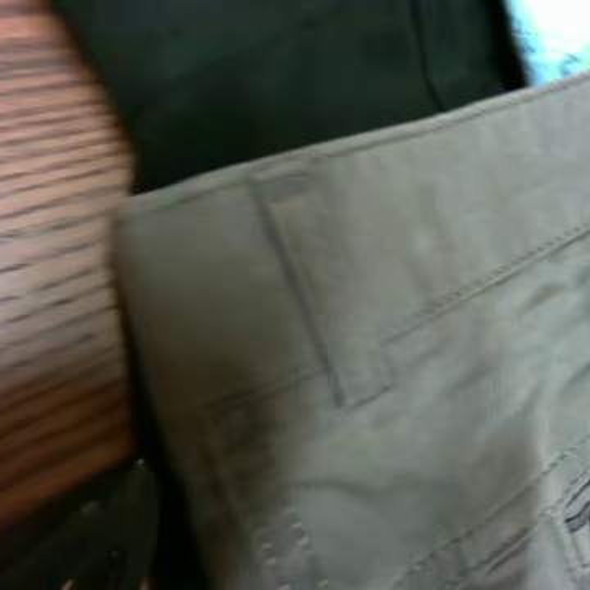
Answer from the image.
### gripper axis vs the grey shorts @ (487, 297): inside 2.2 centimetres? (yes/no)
no

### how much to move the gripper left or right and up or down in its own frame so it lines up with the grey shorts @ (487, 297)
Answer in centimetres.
2.4 centimetres right / 2.2 centimetres up

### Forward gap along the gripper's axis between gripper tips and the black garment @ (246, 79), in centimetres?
4.2 centimetres

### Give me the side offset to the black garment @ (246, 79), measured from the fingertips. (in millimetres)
26 millimetres left

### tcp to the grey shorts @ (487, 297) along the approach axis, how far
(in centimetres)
3.4 centimetres

